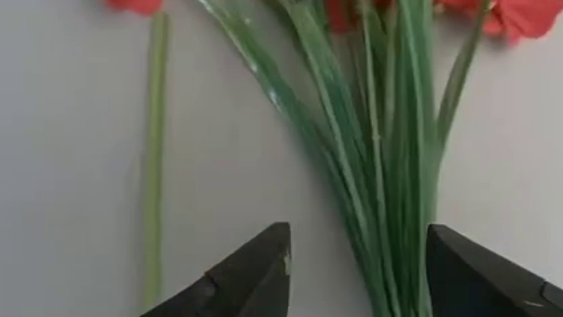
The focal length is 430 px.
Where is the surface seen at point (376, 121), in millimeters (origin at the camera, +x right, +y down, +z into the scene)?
(28, -11, 125)

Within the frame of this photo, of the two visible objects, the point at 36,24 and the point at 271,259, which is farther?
the point at 36,24

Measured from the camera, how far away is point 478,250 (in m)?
0.09

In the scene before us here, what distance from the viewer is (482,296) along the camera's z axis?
0.239 feet

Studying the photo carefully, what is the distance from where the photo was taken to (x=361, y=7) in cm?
12.5

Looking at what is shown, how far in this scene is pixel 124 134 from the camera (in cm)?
13.6

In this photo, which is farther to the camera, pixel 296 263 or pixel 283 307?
pixel 296 263

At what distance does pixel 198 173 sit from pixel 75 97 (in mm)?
43

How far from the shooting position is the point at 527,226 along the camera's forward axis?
135 millimetres

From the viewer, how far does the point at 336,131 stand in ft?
0.42

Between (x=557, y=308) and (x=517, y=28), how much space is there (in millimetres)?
98

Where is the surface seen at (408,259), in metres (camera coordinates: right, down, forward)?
(0.037, 0.029, 0.121)

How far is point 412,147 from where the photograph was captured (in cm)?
12.1

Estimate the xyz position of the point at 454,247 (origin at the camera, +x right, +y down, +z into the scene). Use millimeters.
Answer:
(37, 19, 87)

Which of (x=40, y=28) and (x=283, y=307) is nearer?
(x=283, y=307)

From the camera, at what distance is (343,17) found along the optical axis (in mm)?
129

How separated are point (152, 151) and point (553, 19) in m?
0.13

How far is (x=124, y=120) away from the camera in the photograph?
0.445 ft

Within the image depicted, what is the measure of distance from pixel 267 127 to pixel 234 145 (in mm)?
12

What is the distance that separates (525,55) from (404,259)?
81mm

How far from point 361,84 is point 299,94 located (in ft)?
0.07
